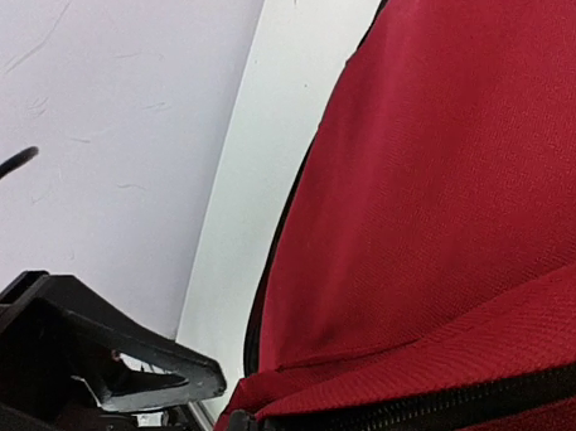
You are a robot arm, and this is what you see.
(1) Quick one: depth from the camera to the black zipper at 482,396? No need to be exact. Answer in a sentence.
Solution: Along the camera's viewing axis, the black zipper at 482,396 is 9 centimeters out.
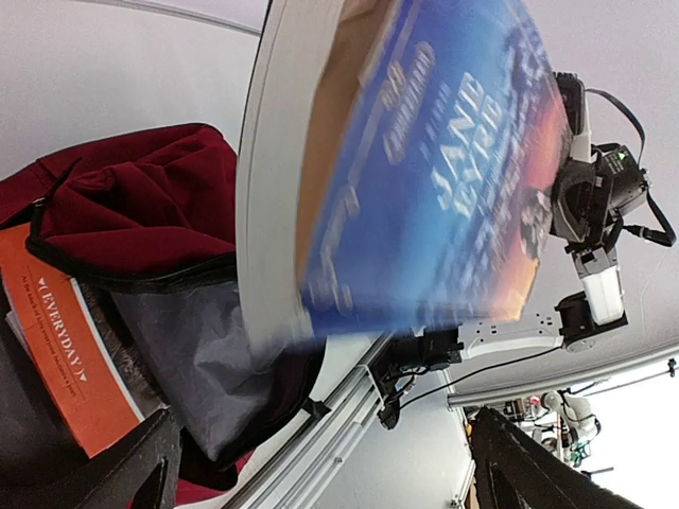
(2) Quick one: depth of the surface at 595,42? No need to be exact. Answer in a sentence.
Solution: Along the camera's viewing axis, the surface at 595,42 is 50 centimeters out.
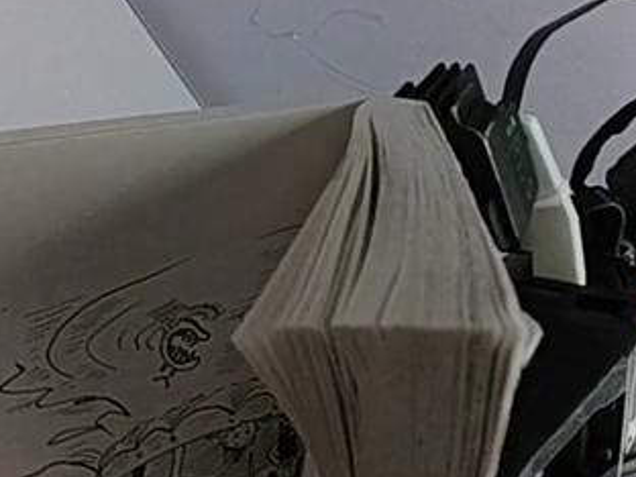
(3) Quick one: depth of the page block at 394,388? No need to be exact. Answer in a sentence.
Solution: Along the camera's viewing axis, the page block at 394,388 is 7 centimeters out.
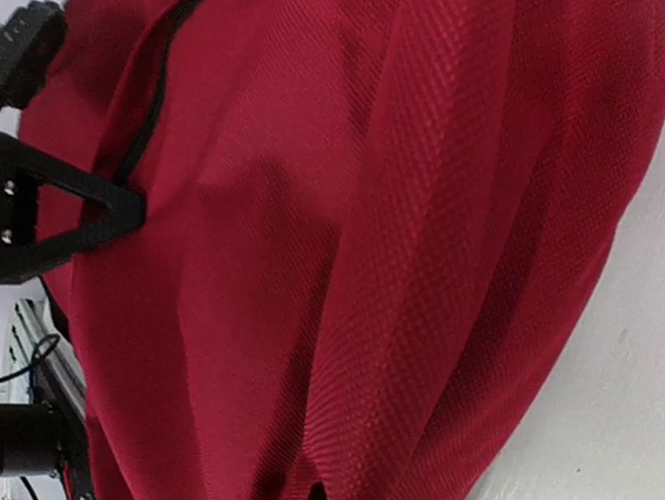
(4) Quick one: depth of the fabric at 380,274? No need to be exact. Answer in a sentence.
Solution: Along the camera's viewing axis, the fabric at 380,274 is 8 centimeters out.
